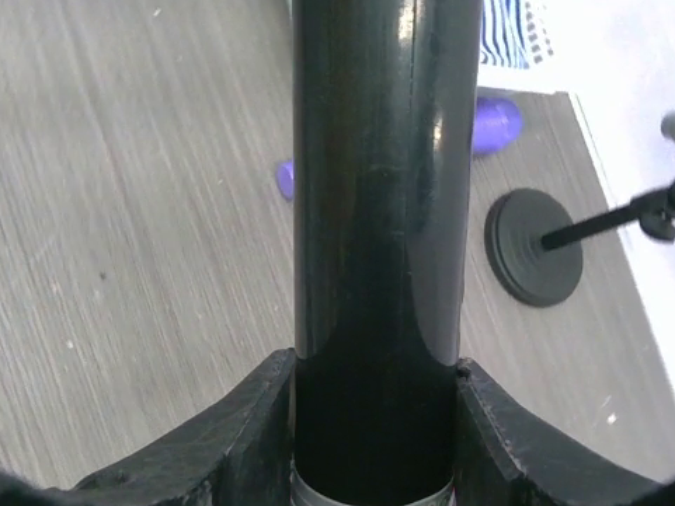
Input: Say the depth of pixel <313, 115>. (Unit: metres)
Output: 0.107 m
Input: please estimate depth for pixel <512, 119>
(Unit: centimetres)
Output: 52.6 cm
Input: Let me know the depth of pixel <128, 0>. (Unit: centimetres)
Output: 44.2 cm
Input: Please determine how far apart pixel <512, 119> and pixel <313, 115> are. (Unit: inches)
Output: 18.0 in
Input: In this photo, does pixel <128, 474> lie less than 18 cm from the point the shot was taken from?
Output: Yes
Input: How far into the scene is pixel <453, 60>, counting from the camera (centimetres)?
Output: 10.4 cm
